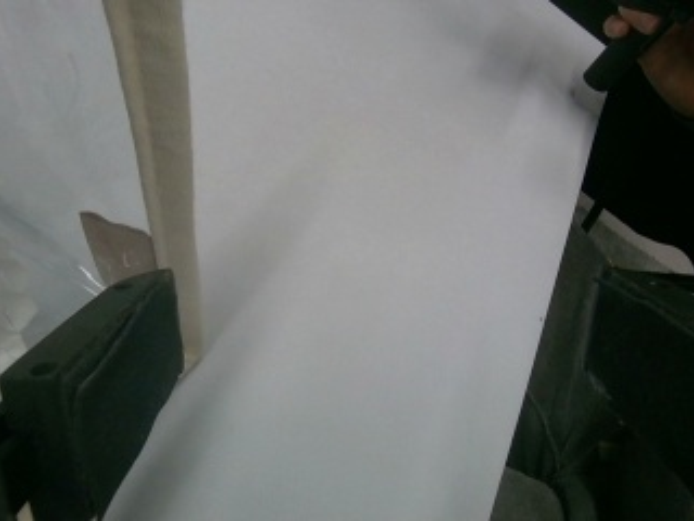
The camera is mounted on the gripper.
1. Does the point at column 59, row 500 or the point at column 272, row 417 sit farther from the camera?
point at column 272, row 417
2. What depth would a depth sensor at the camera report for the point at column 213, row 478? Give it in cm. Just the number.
14.0
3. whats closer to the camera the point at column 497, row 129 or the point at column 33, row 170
point at column 33, row 170
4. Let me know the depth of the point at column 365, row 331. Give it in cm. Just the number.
19.2
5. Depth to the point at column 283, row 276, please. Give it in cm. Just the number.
18.8
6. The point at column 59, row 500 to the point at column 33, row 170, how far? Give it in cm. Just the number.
14.6
